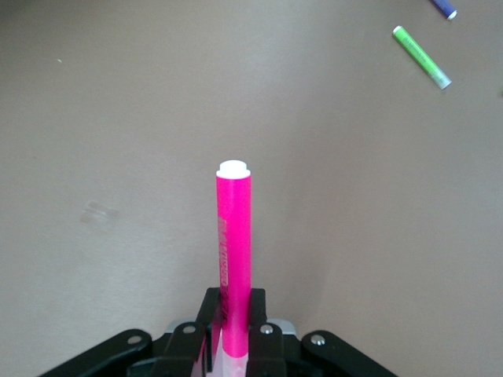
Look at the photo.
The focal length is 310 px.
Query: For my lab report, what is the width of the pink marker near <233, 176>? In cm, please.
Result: 1.4 cm
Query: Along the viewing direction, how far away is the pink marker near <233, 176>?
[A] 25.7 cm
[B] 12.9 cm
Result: B
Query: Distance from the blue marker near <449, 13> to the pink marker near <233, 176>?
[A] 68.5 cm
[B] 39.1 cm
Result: A
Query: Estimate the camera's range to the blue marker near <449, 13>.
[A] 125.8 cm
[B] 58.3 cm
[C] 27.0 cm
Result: B
